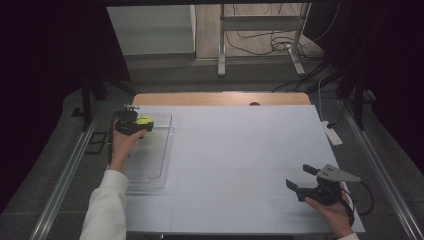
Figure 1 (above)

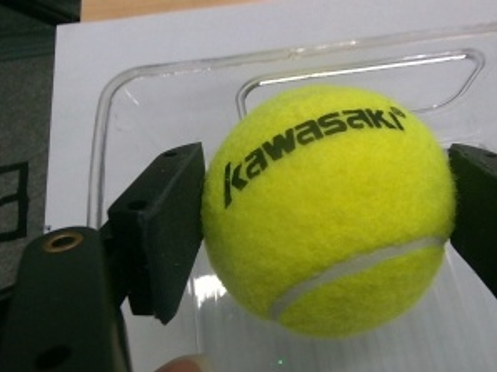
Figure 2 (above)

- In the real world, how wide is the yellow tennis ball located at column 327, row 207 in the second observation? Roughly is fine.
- I'd say 5 cm.
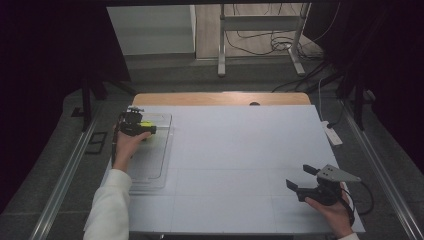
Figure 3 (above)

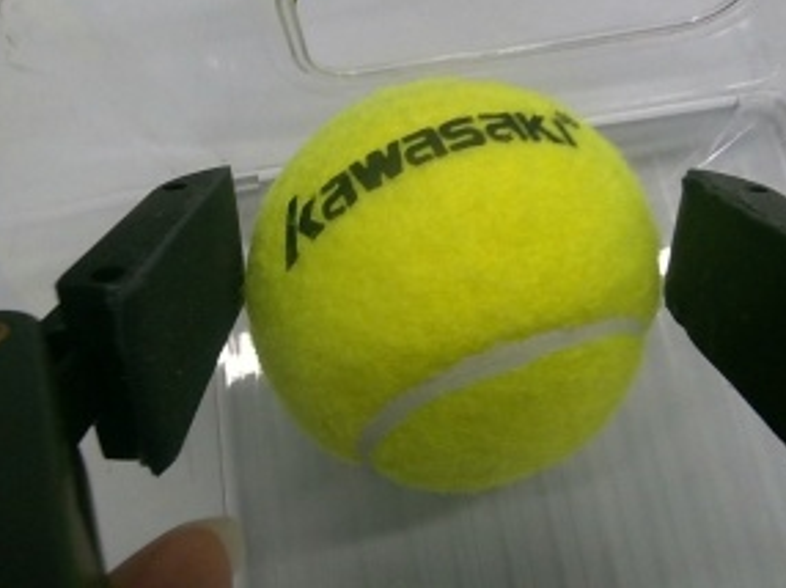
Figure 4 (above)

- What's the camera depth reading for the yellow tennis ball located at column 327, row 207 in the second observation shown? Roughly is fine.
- That's 6 cm.
